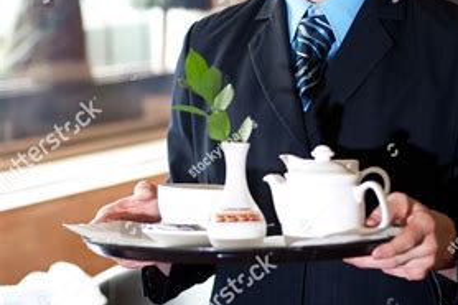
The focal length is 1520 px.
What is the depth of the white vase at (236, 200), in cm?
172.4
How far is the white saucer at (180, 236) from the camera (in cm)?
172.1
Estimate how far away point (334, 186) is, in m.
1.711
